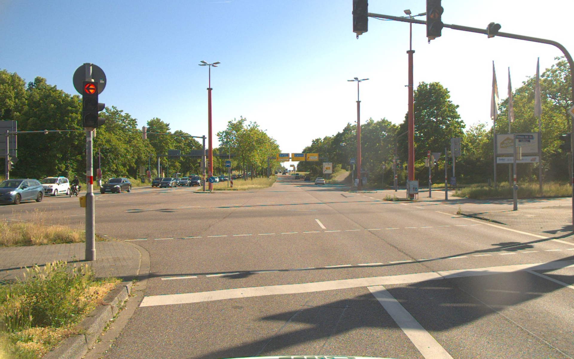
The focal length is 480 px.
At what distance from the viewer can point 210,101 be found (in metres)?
50.1

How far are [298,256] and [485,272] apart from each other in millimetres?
3399

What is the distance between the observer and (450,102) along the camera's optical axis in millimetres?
71629

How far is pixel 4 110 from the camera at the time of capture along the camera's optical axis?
76.0m

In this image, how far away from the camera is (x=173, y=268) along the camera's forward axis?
8233 millimetres

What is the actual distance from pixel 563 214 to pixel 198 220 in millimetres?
14582

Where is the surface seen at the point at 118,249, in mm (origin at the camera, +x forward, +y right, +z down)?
(10446, -3751, 1498)

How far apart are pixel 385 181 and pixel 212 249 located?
69.6 meters

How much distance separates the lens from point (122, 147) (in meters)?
78.0

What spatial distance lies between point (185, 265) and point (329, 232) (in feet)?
19.3

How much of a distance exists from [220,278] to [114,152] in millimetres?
74989

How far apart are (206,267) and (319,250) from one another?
2.91 metres

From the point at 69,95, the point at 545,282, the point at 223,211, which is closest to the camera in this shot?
the point at 545,282

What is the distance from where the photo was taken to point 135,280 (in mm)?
6898

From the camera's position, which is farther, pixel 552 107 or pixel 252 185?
pixel 252 185

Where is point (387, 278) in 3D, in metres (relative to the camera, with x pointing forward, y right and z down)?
(7.43, 1.47, 1.49)

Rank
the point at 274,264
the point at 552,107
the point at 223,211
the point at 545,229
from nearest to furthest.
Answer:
1. the point at 274,264
2. the point at 545,229
3. the point at 223,211
4. the point at 552,107

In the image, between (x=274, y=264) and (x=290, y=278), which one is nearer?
(x=290, y=278)

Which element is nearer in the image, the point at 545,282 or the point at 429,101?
the point at 545,282

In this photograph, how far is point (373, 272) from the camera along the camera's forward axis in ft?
25.9

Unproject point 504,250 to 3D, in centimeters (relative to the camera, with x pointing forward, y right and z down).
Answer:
(1050, 462, 153)

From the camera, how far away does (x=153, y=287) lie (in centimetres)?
669

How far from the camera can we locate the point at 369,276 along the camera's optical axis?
7557 millimetres
